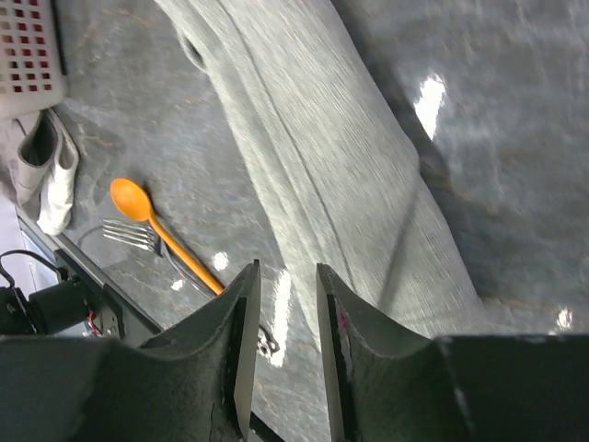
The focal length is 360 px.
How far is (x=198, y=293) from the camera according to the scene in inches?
12.42

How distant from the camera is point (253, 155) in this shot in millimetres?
195

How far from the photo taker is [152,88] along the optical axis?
0.902 ft

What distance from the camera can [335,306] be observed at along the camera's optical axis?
0.099m

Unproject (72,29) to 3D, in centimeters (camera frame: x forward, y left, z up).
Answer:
(33.3, 20.6, 17.9)

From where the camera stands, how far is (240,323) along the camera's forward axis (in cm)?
8.9

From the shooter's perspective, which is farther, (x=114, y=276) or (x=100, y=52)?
(x=114, y=276)

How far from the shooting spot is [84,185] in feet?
1.379

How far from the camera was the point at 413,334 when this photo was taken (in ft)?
0.257

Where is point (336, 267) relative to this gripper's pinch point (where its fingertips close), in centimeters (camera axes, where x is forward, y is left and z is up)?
(2.5, -2.3, -0.1)

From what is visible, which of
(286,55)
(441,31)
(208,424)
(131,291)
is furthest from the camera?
(131,291)

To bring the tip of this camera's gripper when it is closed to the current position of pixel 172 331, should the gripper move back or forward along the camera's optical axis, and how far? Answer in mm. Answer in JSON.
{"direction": "back", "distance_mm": 67}

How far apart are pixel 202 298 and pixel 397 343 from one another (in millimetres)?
265

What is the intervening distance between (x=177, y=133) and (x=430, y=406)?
0.268 m

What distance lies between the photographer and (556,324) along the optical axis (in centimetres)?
14.0

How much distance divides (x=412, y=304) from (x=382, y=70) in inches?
4.03

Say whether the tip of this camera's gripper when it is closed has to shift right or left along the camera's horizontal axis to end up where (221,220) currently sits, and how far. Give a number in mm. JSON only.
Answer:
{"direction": "left", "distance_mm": 50}

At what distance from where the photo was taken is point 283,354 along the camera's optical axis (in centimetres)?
26.0

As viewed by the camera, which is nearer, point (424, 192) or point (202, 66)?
point (424, 192)

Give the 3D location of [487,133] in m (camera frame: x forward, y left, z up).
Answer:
(0.138, -0.075, 0.034)

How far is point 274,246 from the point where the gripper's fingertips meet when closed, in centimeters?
8.5

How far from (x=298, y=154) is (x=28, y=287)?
2.697 ft

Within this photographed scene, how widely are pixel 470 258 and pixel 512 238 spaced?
1.9 cm

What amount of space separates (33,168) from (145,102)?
0.183 m

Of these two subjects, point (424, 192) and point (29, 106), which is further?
point (29, 106)

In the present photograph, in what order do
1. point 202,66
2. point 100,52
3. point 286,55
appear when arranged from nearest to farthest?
point 286,55, point 202,66, point 100,52

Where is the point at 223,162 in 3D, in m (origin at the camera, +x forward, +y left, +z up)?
(0.244, 0.047, 0.040)
